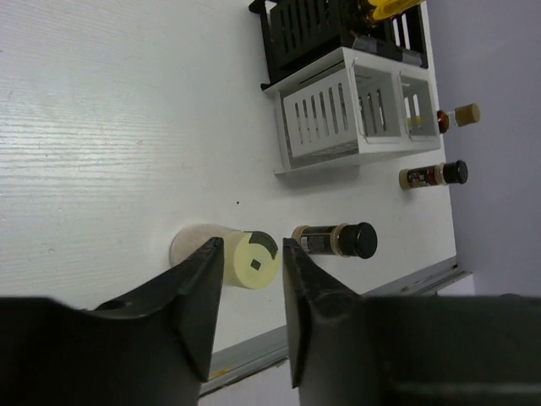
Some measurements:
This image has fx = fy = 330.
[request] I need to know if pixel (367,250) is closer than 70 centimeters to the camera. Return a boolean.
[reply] true
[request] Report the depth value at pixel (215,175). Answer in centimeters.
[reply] 37.4 centimeters
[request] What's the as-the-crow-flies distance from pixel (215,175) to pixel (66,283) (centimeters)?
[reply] 17.9 centimeters
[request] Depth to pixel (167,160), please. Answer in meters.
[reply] 0.341 meters
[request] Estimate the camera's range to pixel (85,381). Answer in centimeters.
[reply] 5.4 centimeters
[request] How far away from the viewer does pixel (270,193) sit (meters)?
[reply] 0.421 meters
